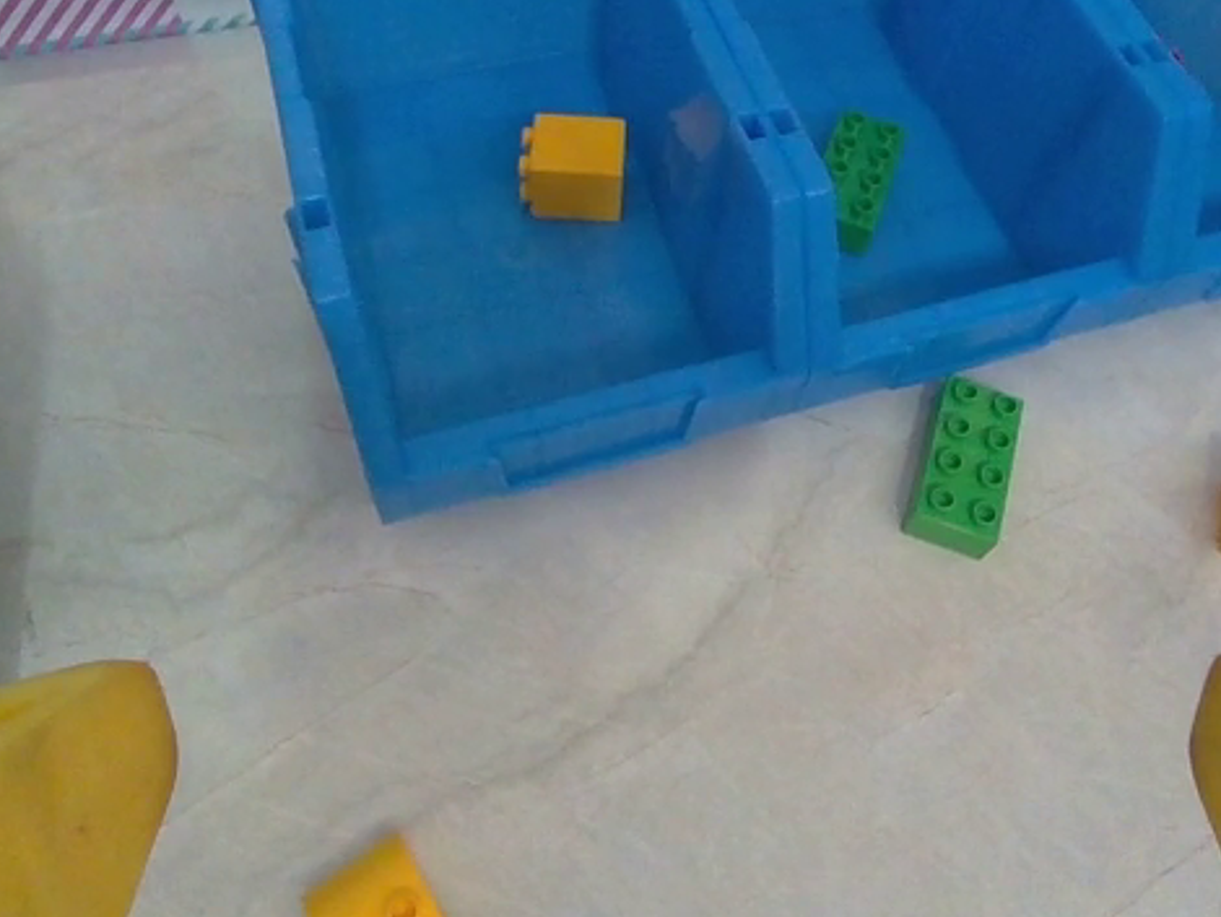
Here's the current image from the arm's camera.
### If a robot correctly reported which side of the green lego @ (959, 494) the yellow lego @ (572, 154) is on, what did it report, right or left?
left

### For a grab at the centre of this view, which way should the robot correct to get the green lego @ (959, 494), left or right?
right

### Which side of the photo, top or bottom, should a crop start from so that the green lego @ (959, 494) disappears before the yellow lego @ (572, 154)?
bottom

